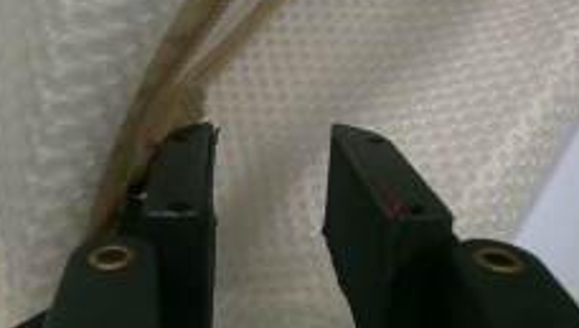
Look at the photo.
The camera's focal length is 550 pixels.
Give me the depth of the surface at (529, 217). Give it in inches.
=> About 5.8 inches.
What distance separates the surface at (399, 191) from the camera (inches)?
=> About 3.2 inches.
I'd like the distance from the camera to the surface at (143, 80). Give it in inches.
=> About 3.7 inches.
